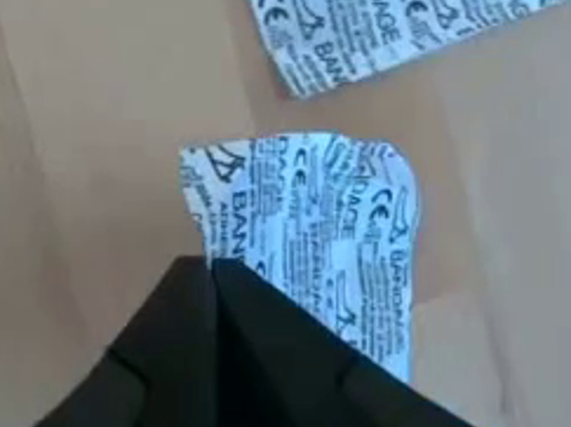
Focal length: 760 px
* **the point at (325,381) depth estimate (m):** 0.072
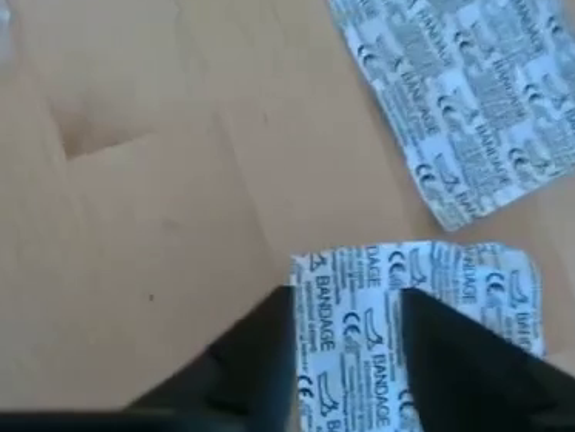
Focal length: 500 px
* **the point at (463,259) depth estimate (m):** 0.156
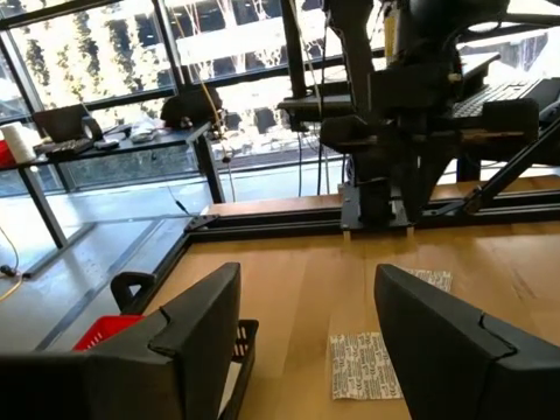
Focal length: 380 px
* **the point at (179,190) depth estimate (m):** 3.379
